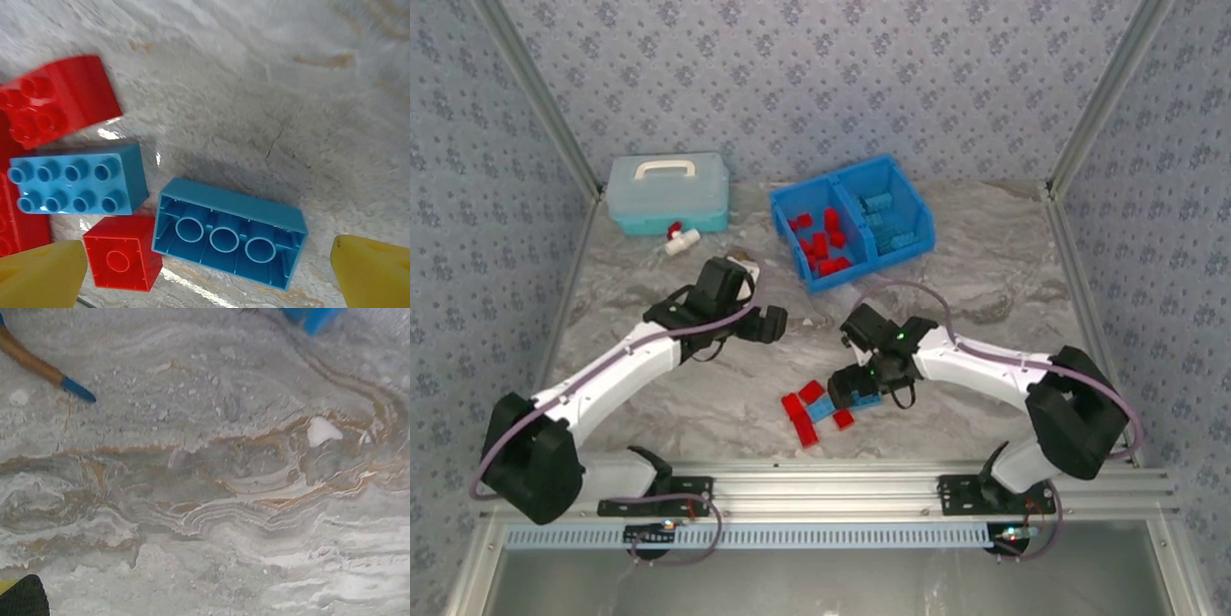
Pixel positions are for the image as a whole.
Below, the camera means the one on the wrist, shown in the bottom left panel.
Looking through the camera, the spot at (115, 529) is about 0.22 m away.
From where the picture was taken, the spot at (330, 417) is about 0.24 m away.
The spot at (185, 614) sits 0.22 m from the camera.
